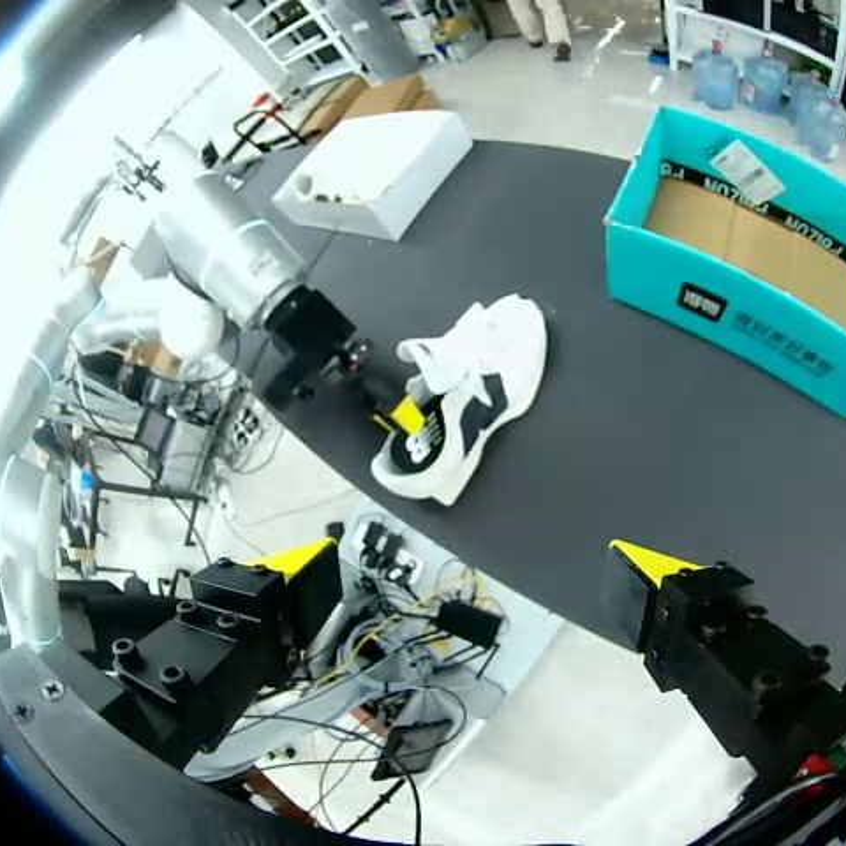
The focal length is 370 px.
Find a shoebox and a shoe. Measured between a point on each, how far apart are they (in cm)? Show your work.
Shoebox: pixel (737, 242), depth ≈ 41.8 cm
Shoe: pixel (482, 371), depth ≈ 41.8 cm
Offset in the image plane ≈ 44.5 cm
Depth offset = 41.8 - 41.8 = 0.0 cm
Total distance = √(offset in the image plane² + depth offset²) = √(44.5² + 0.0²) = 44.5 cm
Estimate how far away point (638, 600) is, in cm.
8.6
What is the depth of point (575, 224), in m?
0.518
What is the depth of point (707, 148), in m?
0.368
